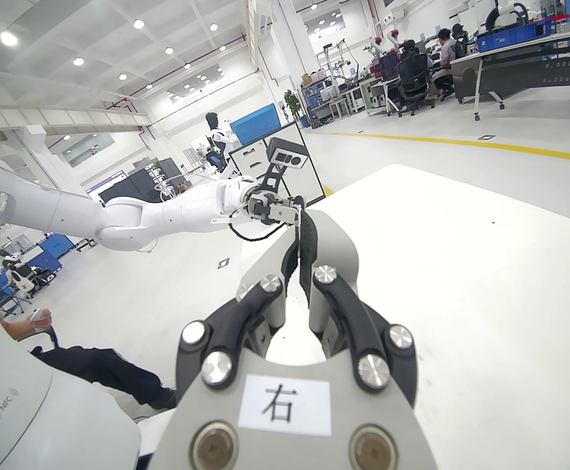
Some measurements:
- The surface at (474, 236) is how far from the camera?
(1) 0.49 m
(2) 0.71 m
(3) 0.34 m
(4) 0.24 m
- (3) 0.34 m
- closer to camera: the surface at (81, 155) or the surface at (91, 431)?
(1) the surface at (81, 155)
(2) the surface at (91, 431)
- (2) the surface at (91, 431)
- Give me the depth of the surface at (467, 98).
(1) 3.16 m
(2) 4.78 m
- (1) 3.16 m
